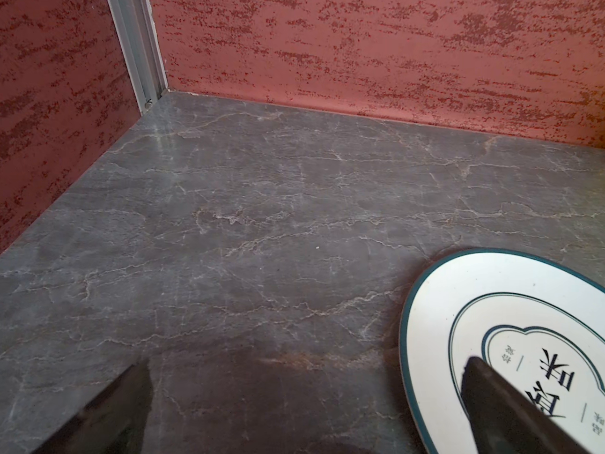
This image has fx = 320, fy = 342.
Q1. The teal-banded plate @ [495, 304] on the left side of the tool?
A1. No.

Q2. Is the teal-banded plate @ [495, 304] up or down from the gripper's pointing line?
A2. Shift down.

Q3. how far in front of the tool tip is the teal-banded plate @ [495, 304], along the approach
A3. 10.8 cm from the fingertips.

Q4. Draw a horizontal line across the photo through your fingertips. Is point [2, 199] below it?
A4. No.

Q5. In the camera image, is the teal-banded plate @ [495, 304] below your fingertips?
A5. No.

